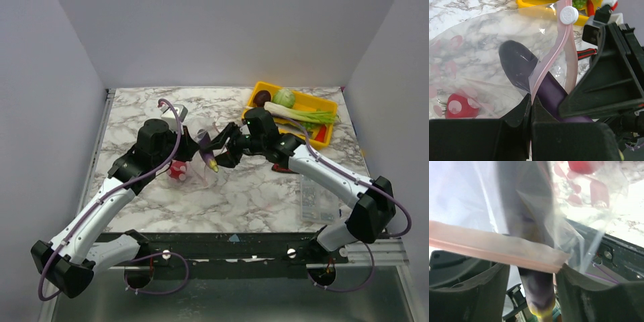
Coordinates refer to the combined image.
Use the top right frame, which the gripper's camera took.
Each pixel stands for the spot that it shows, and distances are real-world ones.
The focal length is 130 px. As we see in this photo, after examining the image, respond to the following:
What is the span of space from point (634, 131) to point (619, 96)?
463 millimetres

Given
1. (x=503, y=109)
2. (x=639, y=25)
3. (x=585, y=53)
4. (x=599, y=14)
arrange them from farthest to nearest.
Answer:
(x=639, y=25) > (x=585, y=53) > (x=503, y=109) > (x=599, y=14)

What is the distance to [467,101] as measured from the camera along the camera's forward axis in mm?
334

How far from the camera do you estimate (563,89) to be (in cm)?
15.6

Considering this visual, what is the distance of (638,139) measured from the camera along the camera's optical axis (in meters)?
0.543

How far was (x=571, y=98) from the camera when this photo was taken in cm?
14.2

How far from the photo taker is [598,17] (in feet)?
0.665

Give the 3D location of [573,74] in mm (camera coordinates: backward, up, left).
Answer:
(-167, 10, -46)

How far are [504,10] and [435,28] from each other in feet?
0.698

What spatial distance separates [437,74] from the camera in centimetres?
34.8

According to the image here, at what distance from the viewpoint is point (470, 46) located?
381 millimetres

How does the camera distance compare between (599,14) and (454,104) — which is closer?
(599,14)

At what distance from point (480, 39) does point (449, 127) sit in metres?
0.412

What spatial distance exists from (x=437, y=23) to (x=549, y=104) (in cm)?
41.0

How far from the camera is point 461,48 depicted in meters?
0.375

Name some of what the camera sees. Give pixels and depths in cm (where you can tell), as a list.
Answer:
- red spotted toy (457, 106): 31.9 cm
- dark purple eggplant (530, 74)
- clear zip-top bag (479, 50)

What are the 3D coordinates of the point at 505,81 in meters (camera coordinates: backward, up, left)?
(-0.389, 0.002, 0.095)

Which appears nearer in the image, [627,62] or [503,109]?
[627,62]
